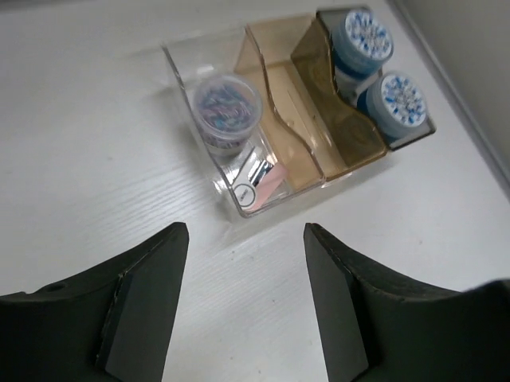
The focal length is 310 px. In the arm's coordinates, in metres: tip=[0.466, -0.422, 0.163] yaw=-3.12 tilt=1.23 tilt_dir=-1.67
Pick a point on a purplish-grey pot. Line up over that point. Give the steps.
Purplish-grey pot: at (227, 107)
Going straight down, the gripper lands at: (199, 261)
Gap right in the image ≈ 0.010 m
Gap up in the image ≈ 0.124 m
Image right, in the arm's axes = (cos(yaw), sin(yaw)) = (cos(-3.12), sin(-3.12)) = (-1.000, -0.022)
Image up, in the arm's axes = (-sin(yaw), cos(yaw)) = (0.022, -1.000)
Move = gap right × image right + gap up × image up = 0.010 × (-1.000, -0.022) + 0.124 × (0.022, -1.000) = (-0.007, -0.124) m
Target = tip + move = (0.466, -0.422) + (-0.007, -0.124) = (0.459, -0.546) m
Length of the move = √((-0.007)² + (-0.124)²) = 0.124 m
Lined up before the move (within 0.02 m)? 0.124 ≥ 0.02, so no
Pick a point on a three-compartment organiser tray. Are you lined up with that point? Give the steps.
Three-compartment organiser tray: at (239, 48)
Going straight down, the gripper lands at: (199, 261)
Gap right in the image ≈ 0.022 m
Gap up in the image ≈ 0.203 m
Image right, in the arm's axes = (cos(yaw), sin(yaw)) = (cos(-3.12), sin(-3.12)) = (-1.000, -0.022)
Image up, in the arm's axes = (-sin(yaw), cos(yaw)) = (0.022, -1.000)
Move = gap right × image right + gap up × image up = 0.022 × (-1.000, -0.022) + 0.203 × (0.022, -1.000) = (-0.018, -0.203) m
Target = tip + move = (0.466, -0.422) + (-0.018, -0.203) = (0.448, -0.625) m
Length of the move = √((-0.018)² + (-0.203)²) = 0.204 m
Lined up (within 0.02 m)? 0.204 ≥ 0.02, so no
